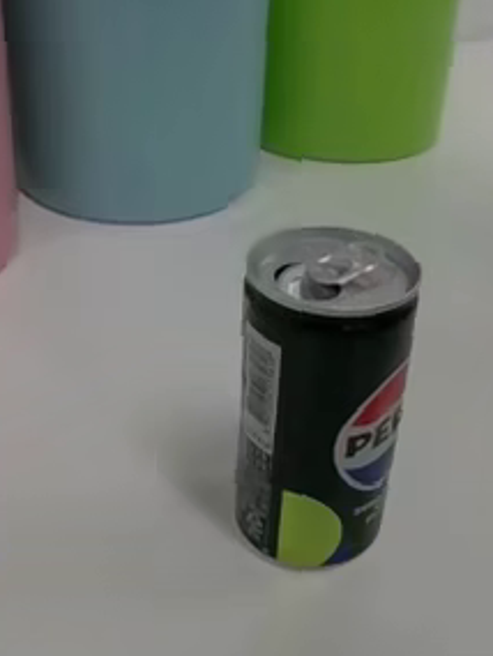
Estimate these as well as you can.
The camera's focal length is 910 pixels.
[request] Distance from the small black Pepsi can located at (325, 401) to the spot at (210, 231), in cm?
[reply] 27
[request] The small black Pepsi can located at (325, 401) closer than 21 cm to the lens?
[reply] No.
[request] What depth would a depth sensor at the camera report for the spot at (180, 212), in cm?
[reply] 52
[request] Say the depth of the spot at (298, 21). [cm]
[reply] 56
[request] hey which is further back, the spot at (210, 231) or the spot at (268, 353)
[reply] spot at (210, 231)
[request] Calculate the distance from the spot at (298, 21) to the spot at (395, 231). [cm]
[reply] 15
[request] How far is the spot at (395, 231) from me, looking through this camera, in cm?
[reply] 52
[request] Tell me which of the spot at (81, 44) and the spot at (321, 37) sits nearer to the lens.
[reply] spot at (81, 44)
